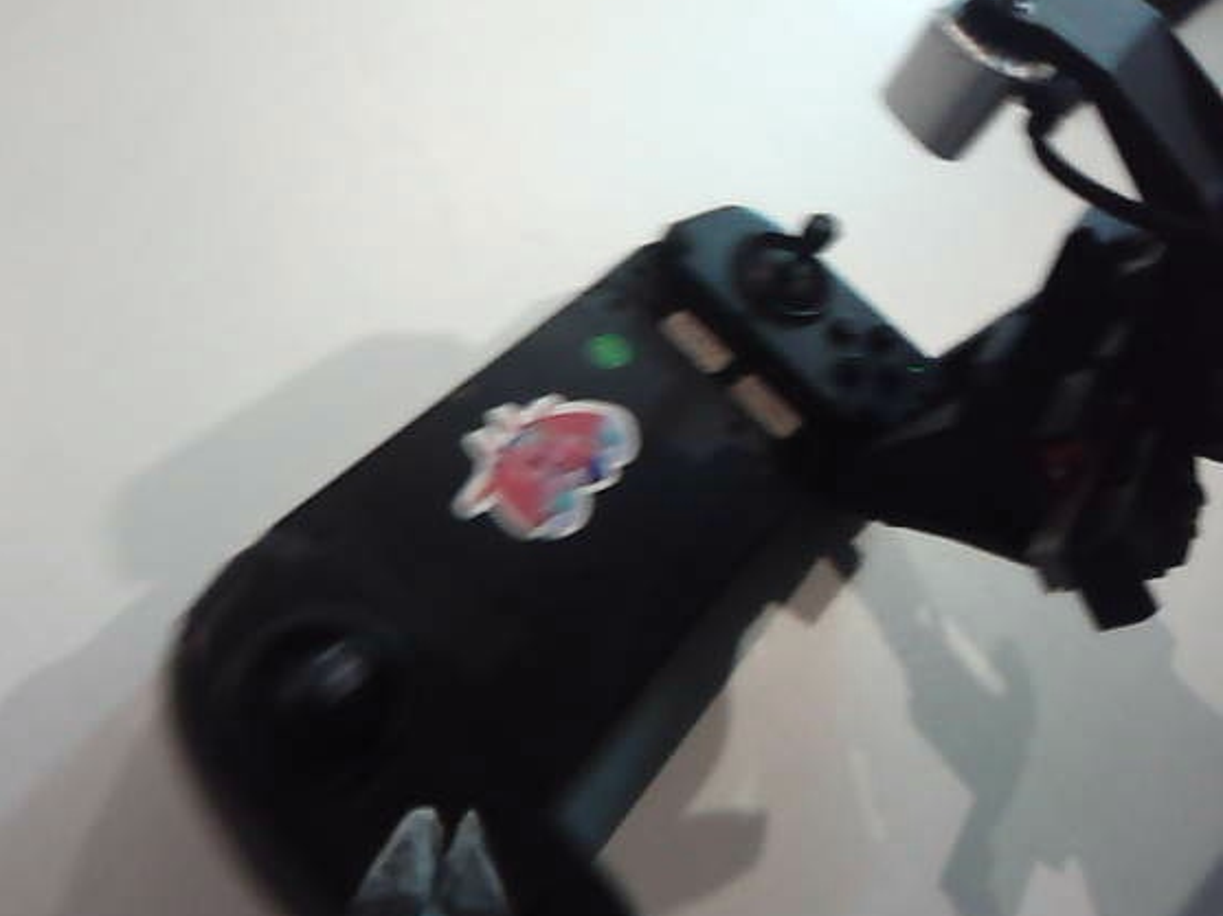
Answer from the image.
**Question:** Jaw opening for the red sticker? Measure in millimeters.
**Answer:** 38 mm

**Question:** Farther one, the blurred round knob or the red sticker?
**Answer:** the red sticker

